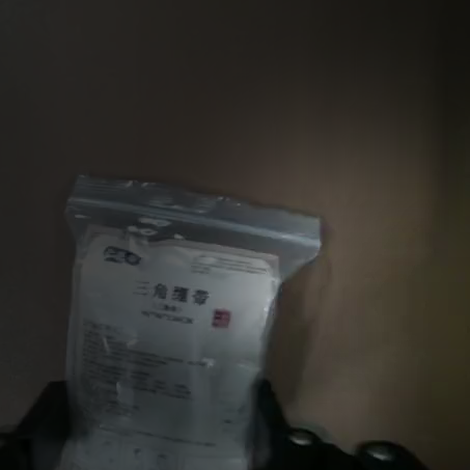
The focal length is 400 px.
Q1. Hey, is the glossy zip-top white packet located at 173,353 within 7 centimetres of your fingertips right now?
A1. Yes

